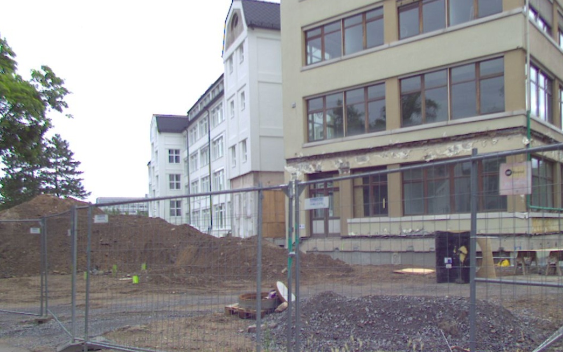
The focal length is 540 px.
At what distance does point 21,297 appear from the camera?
550 inches

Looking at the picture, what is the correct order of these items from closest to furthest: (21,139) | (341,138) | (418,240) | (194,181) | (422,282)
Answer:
1. (422,282)
2. (21,139)
3. (418,240)
4. (341,138)
5. (194,181)

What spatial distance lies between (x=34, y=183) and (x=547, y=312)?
8035 centimetres

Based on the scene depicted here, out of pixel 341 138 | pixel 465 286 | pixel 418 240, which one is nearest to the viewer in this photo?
pixel 465 286

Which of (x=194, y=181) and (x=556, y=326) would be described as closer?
(x=556, y=326)

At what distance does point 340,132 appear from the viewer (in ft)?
115

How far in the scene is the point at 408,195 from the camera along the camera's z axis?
89.5 ft

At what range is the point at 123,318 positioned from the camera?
10.3 m

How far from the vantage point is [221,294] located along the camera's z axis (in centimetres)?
1425

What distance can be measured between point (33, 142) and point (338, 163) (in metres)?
14.6

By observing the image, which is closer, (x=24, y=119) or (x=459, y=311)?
(x=459, y=311)

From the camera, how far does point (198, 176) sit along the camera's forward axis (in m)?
75.3

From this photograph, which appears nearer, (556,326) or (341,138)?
(556,326)

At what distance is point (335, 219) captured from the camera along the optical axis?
29.1m

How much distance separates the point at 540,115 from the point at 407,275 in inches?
500

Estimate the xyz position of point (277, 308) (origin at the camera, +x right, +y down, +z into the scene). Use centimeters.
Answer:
(-6, 225, 927)

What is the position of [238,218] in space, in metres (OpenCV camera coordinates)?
(-3.70, 3.54, 46.43)

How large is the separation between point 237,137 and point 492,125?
2557 centimetres

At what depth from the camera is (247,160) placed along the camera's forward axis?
4313cm

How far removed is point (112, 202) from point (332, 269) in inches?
546

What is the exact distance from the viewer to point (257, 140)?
4274 centimetres

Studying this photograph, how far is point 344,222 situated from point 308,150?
4.48 meters

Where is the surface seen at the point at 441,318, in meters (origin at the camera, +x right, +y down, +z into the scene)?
(2.16, 1.86, 7.04)
